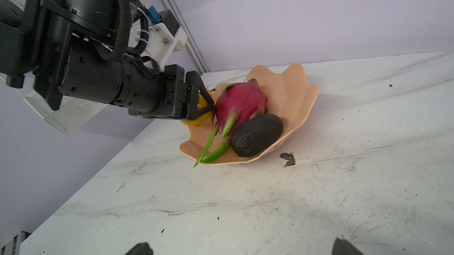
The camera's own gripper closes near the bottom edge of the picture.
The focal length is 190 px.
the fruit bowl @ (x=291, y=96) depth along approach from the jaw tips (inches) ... 12
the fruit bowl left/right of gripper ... right
